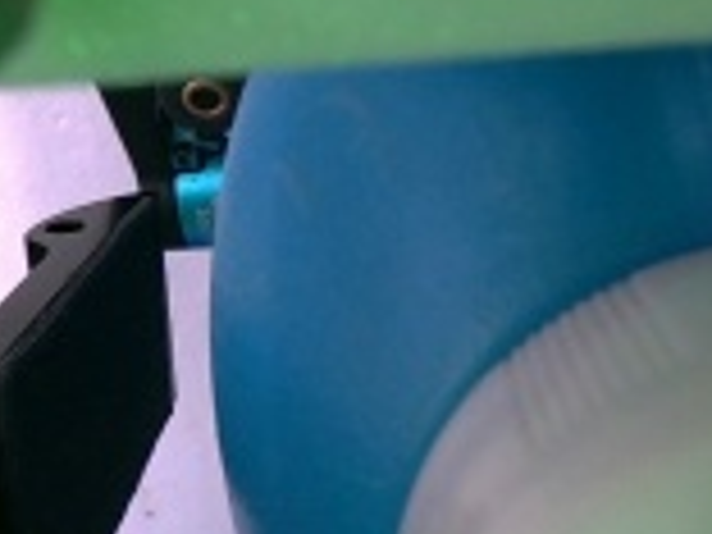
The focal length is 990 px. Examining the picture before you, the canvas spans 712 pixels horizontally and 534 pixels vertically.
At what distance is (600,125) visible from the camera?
0.241 feet

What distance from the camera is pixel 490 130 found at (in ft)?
0.247

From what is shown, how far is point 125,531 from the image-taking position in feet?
1.004

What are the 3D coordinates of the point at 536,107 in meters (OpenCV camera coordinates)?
(0.014, -0.012, 0.074)

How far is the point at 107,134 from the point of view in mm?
271

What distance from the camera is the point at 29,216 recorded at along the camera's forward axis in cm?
28.0

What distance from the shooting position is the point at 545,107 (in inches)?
2.91

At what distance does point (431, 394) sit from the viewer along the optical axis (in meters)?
0.079

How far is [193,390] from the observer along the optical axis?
290mm

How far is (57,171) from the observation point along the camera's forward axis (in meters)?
0.275
